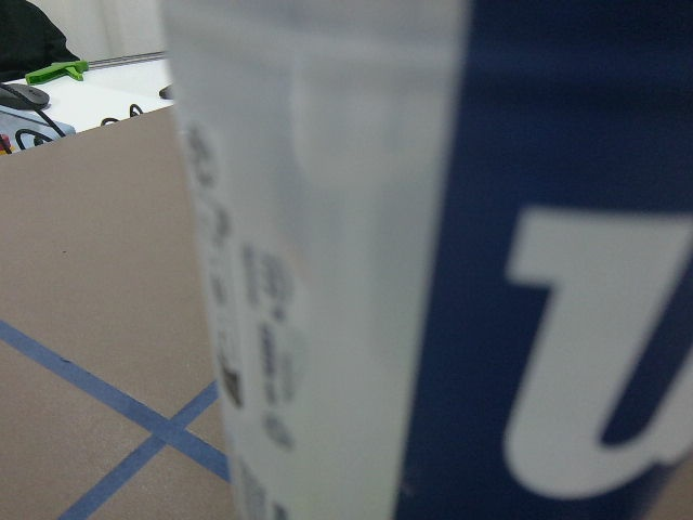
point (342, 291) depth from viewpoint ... 4.9 in.
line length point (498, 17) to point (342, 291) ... 2.8 in.
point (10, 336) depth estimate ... 11.6 in.
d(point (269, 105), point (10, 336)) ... 10.0 in.
